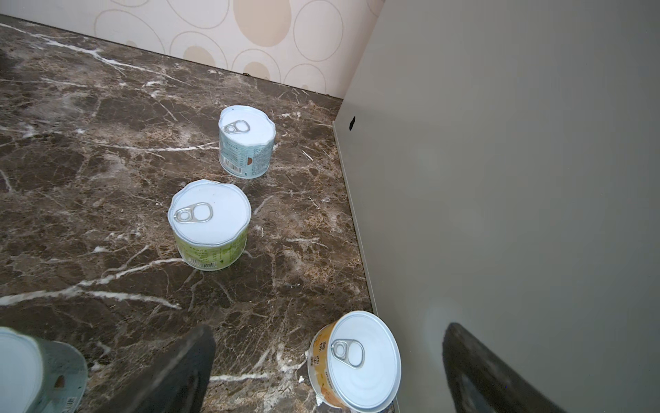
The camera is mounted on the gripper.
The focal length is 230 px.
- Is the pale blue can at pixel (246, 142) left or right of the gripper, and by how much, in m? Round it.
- left 0.10 meters
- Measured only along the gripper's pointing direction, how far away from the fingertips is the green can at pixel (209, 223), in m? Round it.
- 0.14 meters
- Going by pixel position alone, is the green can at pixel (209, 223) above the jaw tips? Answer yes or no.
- yes
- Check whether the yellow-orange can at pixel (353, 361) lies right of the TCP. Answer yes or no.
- yes
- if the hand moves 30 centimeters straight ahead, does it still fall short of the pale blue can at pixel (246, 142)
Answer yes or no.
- no
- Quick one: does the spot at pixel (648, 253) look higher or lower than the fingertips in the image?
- higher
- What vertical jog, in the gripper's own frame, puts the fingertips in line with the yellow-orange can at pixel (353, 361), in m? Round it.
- down 0.12 meters
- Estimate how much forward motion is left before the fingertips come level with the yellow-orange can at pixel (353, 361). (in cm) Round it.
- 7 centimeters
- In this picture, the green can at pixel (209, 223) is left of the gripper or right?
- left
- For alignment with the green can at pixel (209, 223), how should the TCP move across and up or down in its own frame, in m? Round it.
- left 0.11 meters; down 0.03 meters
